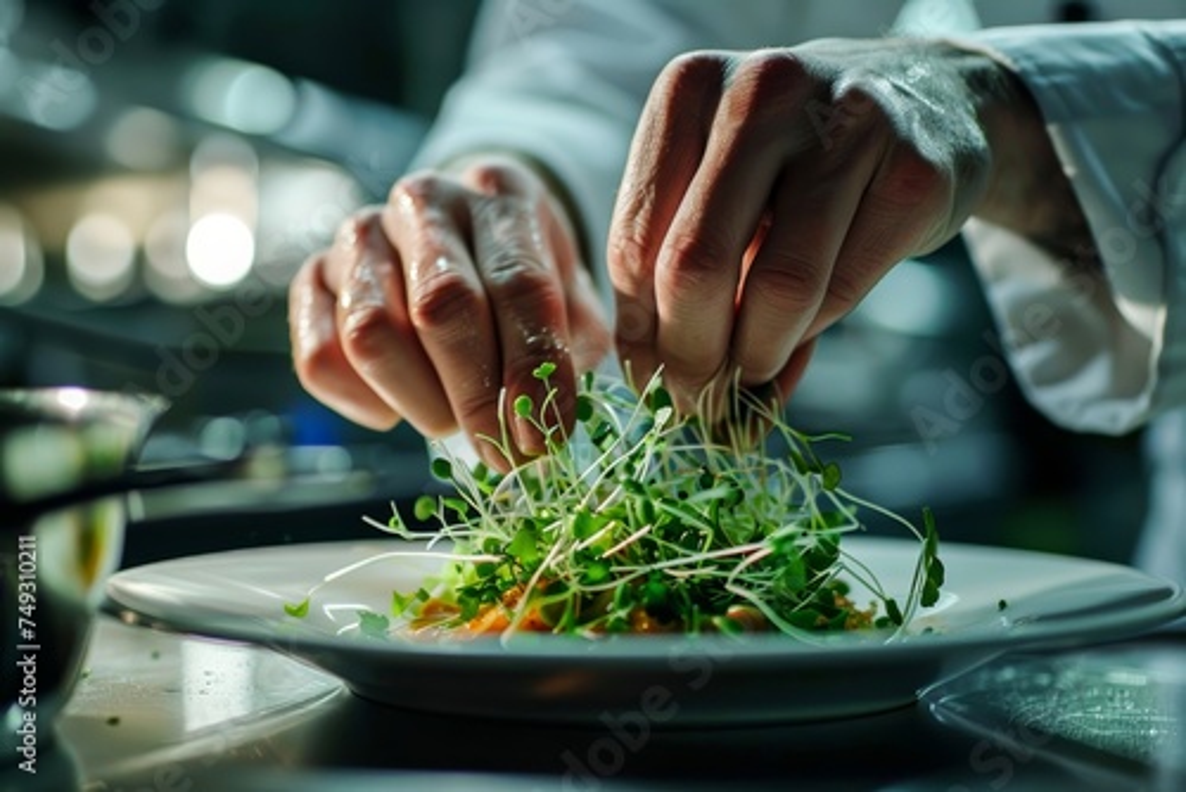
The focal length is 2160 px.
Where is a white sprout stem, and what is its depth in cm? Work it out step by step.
Location: (409, 553)
Endpoints: (323, 579), (496, 556)
Size in the image = sqrt((496 - 323)^2 + (579 - 556)^2) = 175 px
Physical size: about 4.5 cm
Depth = focal length * physical size / size in the image = 2160 * 4.5 / 175 = 55.5 cm
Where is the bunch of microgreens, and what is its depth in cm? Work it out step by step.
Location: (653, 525)
Endpoints: (292, 605), (938, 539)
Size in the image = sqrt((938 - 292)^2 + (605 - 539)^2) = 649 px
Physical size: about 16.6 cm
Depth = focal length * physical size / size in the image = 2160 * 16.6 / 649 = 55.2 cm
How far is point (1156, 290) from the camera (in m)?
0.72
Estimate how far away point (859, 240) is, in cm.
55.9
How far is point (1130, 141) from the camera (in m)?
0.69
